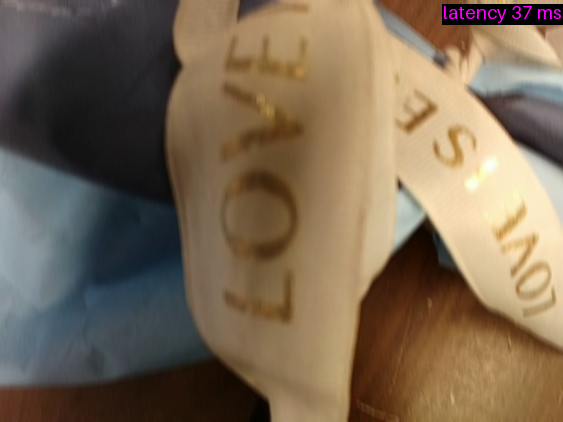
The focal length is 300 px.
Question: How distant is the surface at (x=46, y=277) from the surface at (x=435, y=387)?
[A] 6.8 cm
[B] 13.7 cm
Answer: [B] 13.7 cm

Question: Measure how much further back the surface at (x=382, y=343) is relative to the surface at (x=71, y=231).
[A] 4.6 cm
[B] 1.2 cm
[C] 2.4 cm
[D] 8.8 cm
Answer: [C] 2.4 cm

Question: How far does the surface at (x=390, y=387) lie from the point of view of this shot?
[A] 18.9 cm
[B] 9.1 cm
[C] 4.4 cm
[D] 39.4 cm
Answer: [B] 9.1 cm

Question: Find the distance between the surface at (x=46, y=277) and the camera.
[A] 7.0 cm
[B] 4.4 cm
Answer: [A] 7.0 cm

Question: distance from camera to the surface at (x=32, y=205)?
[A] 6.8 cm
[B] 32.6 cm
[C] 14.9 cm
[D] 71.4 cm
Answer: [A] 6.8 cm

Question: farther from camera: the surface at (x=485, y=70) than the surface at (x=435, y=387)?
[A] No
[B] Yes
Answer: [A] No

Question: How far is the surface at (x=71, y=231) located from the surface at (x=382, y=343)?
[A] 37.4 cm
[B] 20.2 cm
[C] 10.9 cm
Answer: [C] 10.9 cm

